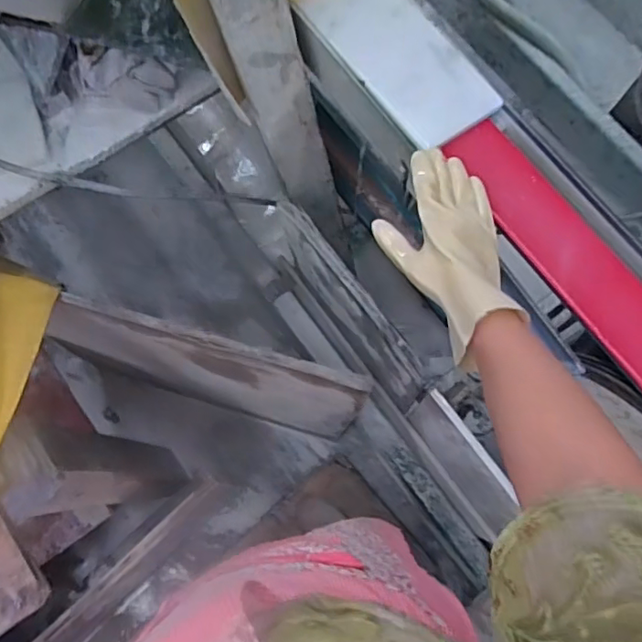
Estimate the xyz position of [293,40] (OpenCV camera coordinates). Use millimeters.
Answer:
(-30, -290, 601)

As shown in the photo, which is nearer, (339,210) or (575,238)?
(575,238)

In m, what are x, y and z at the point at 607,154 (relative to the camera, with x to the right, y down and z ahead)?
(0.611, -0.355, 1.268)

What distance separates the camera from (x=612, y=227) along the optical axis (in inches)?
22.50

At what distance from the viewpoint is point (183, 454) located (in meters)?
1.244

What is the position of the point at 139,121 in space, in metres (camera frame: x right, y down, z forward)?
(-0.209, -0.229, 0.653)

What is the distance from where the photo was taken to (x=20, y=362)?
594 mm

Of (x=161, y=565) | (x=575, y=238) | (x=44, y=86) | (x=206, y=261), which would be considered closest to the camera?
(x=575, y=238)

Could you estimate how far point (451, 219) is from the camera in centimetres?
50.4

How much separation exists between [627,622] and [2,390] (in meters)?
0.554

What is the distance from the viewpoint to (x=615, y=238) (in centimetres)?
57.1

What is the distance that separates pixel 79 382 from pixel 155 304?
254mm

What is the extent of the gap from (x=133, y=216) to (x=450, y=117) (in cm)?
104.3

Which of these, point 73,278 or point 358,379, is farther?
point 73,278

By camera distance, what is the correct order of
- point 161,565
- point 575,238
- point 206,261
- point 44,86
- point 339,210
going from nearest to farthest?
point 575,238
point 44,86
point 339,210
point 161,565
point 206,261

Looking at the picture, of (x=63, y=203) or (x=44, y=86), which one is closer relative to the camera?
(x=44, y=86)

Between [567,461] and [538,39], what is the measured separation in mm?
1206

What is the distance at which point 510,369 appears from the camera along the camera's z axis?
39.7cm

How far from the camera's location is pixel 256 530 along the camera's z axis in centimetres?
119.0

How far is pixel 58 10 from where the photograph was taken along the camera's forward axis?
1.582 ft

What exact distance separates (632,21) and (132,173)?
1075 mm

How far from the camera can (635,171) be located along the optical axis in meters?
1.262

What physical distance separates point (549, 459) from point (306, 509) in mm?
924
